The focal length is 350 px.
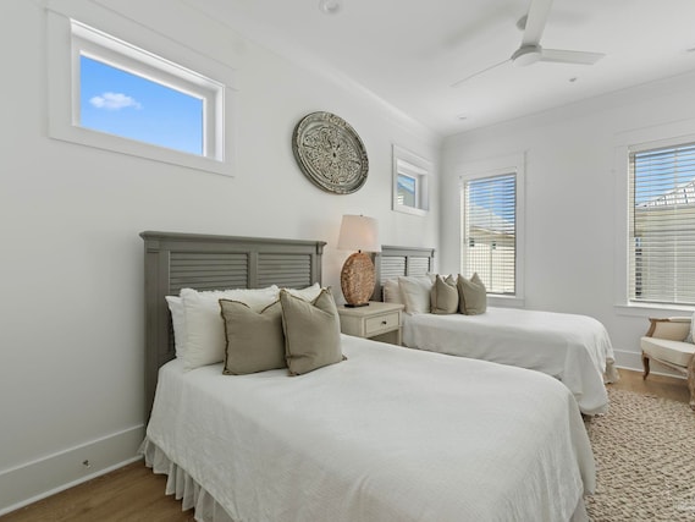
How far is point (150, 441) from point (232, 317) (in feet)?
3.01

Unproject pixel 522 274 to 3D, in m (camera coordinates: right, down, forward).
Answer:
(2.19, 0.17, 4.41)

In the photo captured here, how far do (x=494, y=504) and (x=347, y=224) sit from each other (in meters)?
2.39

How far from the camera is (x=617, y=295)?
3.79m

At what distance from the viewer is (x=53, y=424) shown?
1.72 meters

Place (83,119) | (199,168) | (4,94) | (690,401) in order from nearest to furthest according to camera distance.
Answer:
(4,94), (83,119), (199,168), (690,401)

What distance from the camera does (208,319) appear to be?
70.9 inches

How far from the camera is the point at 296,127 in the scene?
295 cm

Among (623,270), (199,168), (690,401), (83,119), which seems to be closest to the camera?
(83,119)

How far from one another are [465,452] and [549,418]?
510mm

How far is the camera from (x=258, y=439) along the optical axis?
4.07ft

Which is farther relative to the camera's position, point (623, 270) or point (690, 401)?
point (623, 270)

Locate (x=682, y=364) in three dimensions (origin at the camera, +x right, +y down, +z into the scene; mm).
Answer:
(2720, 845, 2887)

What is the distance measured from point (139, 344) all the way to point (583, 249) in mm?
4415

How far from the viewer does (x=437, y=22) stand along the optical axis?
8.44 ft

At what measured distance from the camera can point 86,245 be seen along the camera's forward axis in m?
1.82

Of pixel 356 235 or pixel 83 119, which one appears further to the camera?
pixel 356 235

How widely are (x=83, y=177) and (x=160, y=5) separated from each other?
1205 mm

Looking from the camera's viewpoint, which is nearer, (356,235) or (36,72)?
(36,72)

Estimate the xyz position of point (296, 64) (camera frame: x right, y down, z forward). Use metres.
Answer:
(-0.44, -1.69, 2.96)

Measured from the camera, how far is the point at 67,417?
69.3 inches

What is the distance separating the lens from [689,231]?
11.5 feet

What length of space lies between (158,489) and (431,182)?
4.42 metres
